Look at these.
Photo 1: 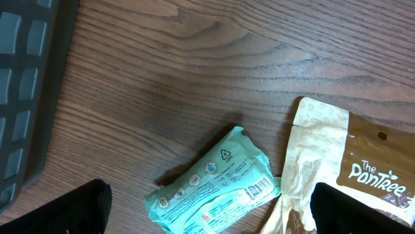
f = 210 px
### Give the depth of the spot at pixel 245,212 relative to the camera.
Its depth is about 20.6 cm.

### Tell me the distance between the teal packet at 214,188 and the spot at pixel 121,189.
About 11.4 cm, straight-line.

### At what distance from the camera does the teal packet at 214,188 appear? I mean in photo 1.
19.6 cm.

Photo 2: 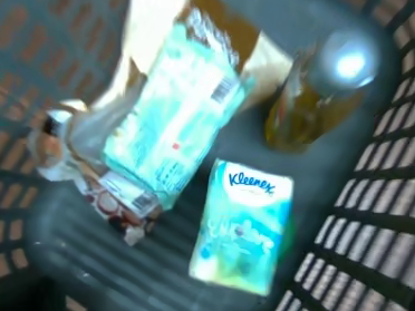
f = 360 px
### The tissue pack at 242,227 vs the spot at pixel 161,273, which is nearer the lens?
I'd say the tissue pack at 242,227.

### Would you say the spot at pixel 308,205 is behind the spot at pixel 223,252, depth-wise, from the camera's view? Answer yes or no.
Yes

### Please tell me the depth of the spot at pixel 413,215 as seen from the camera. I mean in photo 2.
It's 19.6 cm away.

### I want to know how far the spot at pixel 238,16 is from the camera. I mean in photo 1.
Around 18.9 cm.

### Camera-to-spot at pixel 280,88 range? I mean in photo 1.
19.8 cm.

